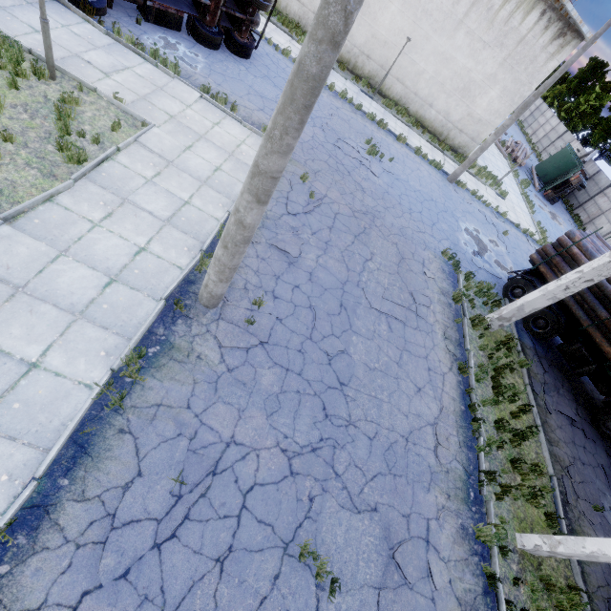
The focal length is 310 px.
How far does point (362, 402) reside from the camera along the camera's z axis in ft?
24.4

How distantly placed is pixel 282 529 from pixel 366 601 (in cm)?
193

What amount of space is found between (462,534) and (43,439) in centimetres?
842

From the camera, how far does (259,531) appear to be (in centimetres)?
514

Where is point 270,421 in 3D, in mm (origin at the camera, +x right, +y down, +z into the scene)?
(-703, 2339, 6160)

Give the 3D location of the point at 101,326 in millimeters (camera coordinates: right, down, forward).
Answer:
(-3729, 376, 5590)

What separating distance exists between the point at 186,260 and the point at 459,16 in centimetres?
2180

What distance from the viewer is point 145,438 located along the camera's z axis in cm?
498

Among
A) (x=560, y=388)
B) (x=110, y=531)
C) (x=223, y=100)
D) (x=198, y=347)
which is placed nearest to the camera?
(x=110, y=531)

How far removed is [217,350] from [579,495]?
467 inches

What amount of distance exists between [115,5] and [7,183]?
32.9 feet

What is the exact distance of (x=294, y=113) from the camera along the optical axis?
137 inches

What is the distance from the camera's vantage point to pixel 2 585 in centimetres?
366

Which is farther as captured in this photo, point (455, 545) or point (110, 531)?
point (455, 545)

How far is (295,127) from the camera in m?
3.62

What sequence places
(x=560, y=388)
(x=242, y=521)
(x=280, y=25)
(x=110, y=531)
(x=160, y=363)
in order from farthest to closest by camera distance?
(x=280, y=25)
(x=560, y=388)
(x=160, y=363)
(x=242, y=521)
(x=110, y=531)

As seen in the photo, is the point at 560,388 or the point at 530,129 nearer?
the point at 560,388

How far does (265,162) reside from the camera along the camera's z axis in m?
3.99

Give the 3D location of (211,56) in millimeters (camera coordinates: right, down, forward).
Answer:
(-3886, -10278, 12625)

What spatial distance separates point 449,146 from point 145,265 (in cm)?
2285

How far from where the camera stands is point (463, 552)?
264 inches

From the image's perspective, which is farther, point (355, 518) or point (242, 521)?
point (355, 518)

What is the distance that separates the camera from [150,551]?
14.4 feet
